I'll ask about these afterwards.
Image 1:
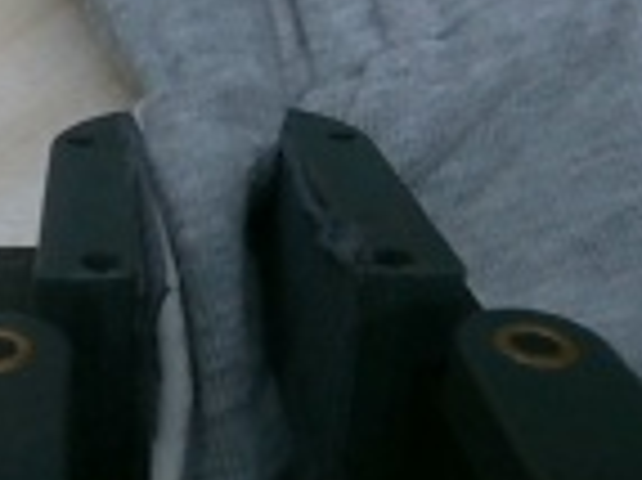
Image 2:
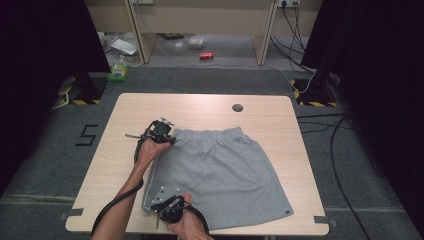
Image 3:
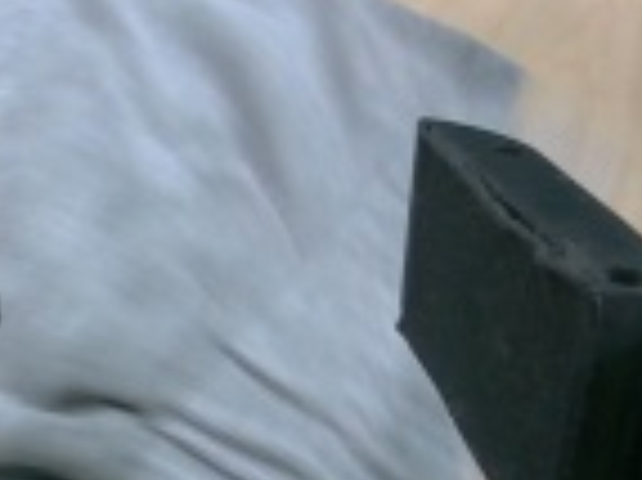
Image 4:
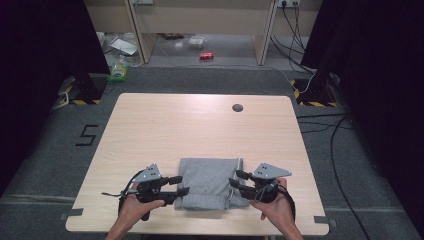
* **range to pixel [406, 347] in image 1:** 77 millimetres
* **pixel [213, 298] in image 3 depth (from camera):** 198 millimetres
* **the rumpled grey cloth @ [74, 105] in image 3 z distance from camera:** 203 millimetres
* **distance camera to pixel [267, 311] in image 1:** 96 millimetres
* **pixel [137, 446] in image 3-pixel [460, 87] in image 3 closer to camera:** pixel [137, 446] in image 3
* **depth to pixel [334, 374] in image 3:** 211 millimetres
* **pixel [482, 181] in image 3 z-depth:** 86 millimetres
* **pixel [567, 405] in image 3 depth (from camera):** 77 millimetres
